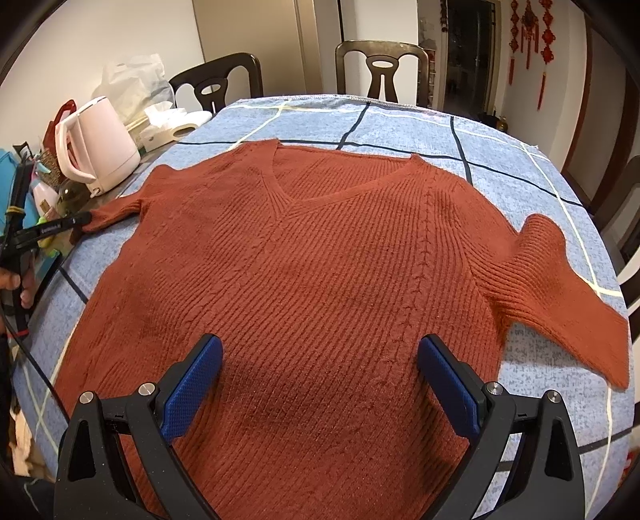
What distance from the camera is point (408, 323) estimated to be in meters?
0.13

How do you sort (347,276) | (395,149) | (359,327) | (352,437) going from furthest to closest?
1. (395,149)
2. (347,276)
3. (359,327)
4. (352,437)

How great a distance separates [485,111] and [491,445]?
145.74 inches

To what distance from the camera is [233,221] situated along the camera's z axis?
0.660 ft

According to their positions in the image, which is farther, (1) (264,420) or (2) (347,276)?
(2) (347,276)

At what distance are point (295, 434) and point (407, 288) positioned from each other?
10.6cm

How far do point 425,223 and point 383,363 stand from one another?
0.12 m

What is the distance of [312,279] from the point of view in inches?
6.22

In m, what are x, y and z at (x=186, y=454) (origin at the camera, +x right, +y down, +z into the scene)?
(-0.070, 0.099, 0.090)

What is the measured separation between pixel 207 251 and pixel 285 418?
13.6 centimetres

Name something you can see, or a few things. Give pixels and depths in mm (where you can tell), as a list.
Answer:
- smooth pale pink kettle (104, 148)
- pale blue cloth (399, 128): 318 mm

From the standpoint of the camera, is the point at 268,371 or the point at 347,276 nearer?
the point at 268,371

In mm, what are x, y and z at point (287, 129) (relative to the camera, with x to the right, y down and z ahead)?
(-49, -227, 350)

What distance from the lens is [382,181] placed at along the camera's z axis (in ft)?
0.73

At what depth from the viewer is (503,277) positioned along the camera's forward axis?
0.13 meters

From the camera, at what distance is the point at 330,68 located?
81.5 centimetres

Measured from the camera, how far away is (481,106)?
7.294 ft

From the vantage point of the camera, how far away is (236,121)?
41.1 cm
